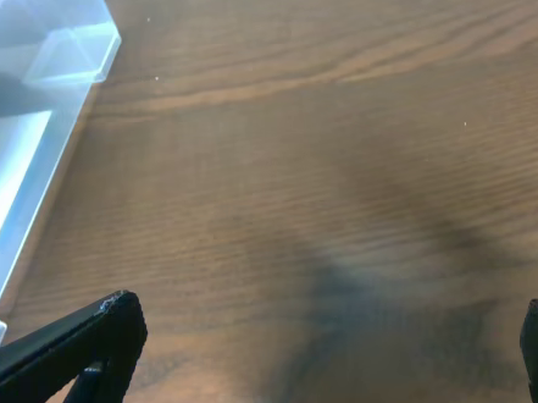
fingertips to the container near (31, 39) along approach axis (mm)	229
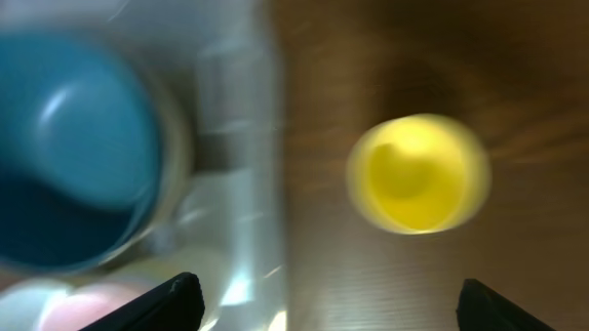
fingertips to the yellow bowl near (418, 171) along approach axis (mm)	136
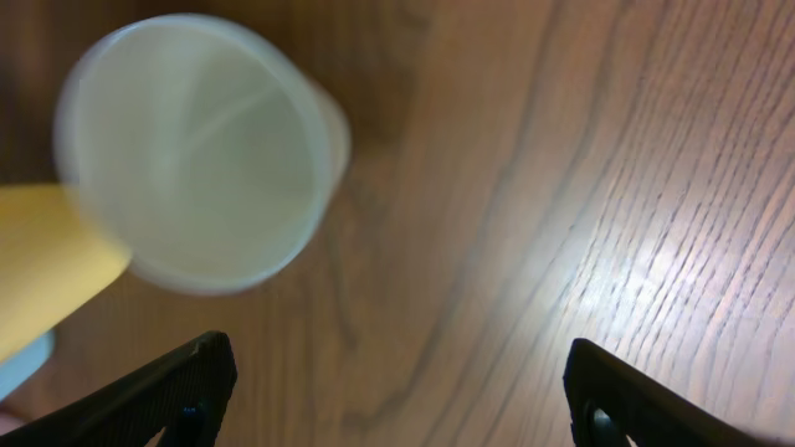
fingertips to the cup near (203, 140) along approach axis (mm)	121
